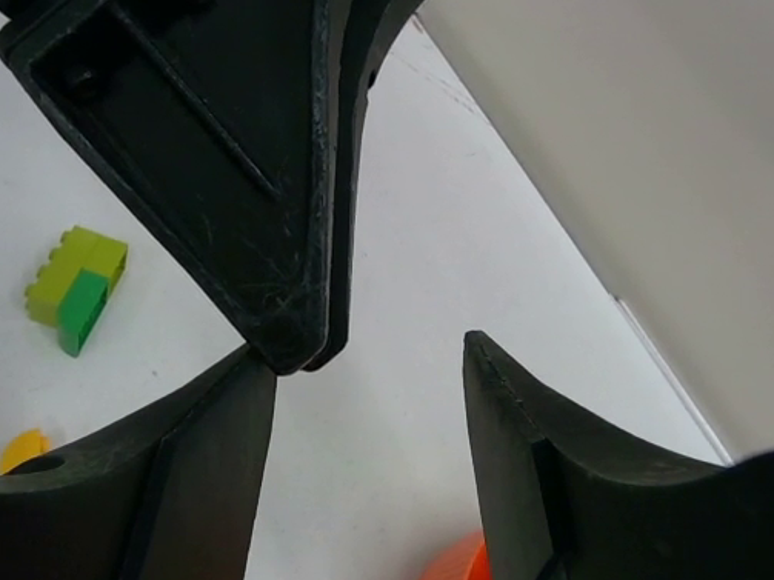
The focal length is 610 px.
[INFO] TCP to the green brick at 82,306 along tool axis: 151 millimetres
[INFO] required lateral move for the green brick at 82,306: Left
